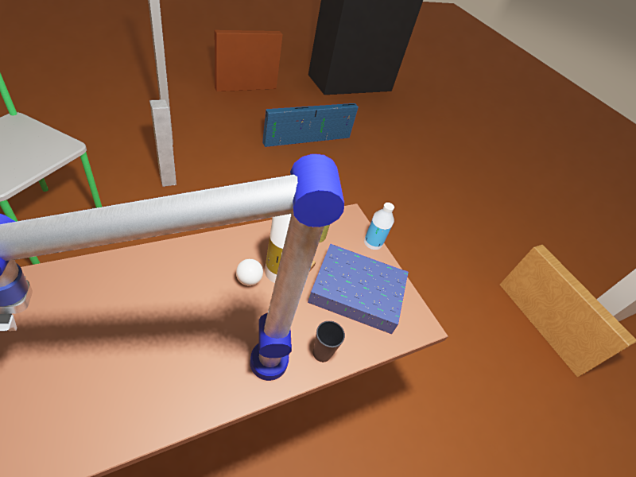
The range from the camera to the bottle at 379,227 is 121.5 centimetres.
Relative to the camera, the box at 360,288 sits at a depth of 110.1 centimetres.
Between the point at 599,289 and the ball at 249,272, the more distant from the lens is the point at 599,289.
